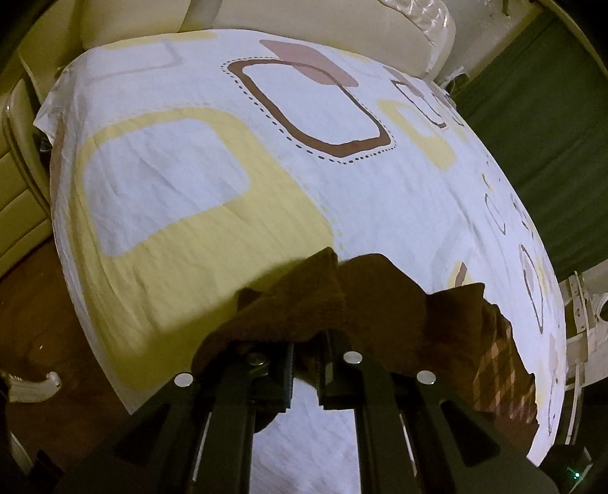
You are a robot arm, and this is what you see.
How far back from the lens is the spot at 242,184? Seen from the camera, the spot at 242,184 lies at a depth of 17.3 cm.
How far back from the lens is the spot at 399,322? Seen from the camera, the spot at 399,322 lies at a depth of 16.7 cm.
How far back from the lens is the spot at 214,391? Seen from the camera, the spot at 214,391 lies at a depth of 6.4 cm.
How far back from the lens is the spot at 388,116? Seen from the camera, the spot at 388,116 lies at a depth of 38.4 cm.
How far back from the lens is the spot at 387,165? Seen from the camera, the spot at 387,165 lies at a depth of 28.7 cm.
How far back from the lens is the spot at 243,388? Seen from the camera, the spot at 243,388 lies at a depth of 6.2 cm.
